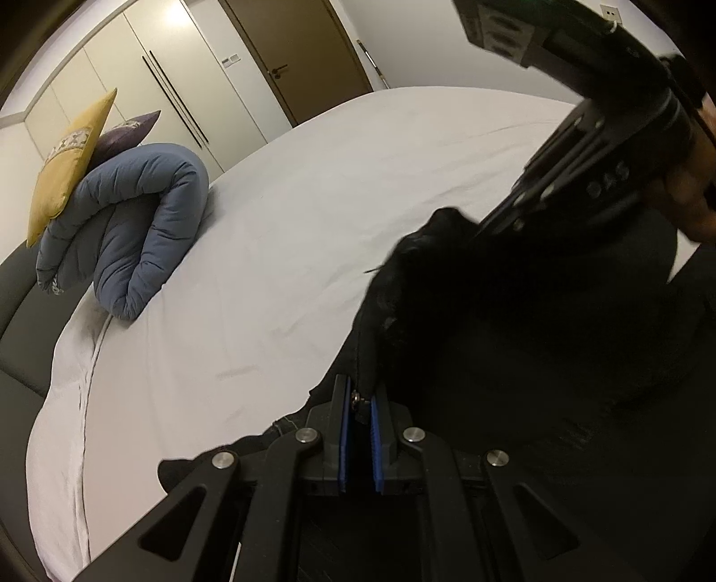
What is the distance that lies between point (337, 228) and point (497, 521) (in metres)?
0.350

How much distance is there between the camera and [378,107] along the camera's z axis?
0.768m

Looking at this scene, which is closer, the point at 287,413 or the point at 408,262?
the point at 408,262

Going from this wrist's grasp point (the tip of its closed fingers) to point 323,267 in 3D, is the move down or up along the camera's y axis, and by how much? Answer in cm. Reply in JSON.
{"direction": "up", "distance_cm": 8.2}

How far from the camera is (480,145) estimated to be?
0.356 m

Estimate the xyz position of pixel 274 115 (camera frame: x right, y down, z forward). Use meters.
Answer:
(-0.799, -1.813, 2.061)

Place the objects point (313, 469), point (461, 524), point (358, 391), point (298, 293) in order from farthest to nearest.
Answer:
point (298, 293) → point (358, 391) → point (313, 469) → point (461, 524)

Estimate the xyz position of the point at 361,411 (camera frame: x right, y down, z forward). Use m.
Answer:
(0.001, 0.044, 0.111)

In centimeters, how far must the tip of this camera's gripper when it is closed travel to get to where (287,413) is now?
12.0

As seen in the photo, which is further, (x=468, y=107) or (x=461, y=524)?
(x=468, y=107)

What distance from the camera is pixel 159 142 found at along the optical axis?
1391 millimetres

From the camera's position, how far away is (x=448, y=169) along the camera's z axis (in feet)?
1.130

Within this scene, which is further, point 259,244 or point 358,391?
point 259,244

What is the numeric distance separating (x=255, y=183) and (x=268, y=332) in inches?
22.93

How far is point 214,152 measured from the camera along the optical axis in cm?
170.2

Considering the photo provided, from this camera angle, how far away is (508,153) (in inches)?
12.49

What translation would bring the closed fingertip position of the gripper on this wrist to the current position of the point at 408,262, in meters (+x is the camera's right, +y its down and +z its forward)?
(0.025, -0.058, 0.009)

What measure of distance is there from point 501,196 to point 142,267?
75.6 cm

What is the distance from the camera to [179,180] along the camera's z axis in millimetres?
506

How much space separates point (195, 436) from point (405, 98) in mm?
1055

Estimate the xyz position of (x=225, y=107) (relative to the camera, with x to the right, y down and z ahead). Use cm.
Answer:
(-102.9, -153.7, 151.4)

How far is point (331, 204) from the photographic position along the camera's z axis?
1.317 feet

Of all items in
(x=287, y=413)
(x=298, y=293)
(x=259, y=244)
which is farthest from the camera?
(x=259, y=244)

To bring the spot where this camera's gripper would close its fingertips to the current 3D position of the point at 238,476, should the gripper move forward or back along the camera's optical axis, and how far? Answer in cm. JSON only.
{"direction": "back", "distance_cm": 6.8}

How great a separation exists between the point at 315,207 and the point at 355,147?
24.1 centimetres

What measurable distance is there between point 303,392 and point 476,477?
0.182 meters

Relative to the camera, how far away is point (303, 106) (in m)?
2.112
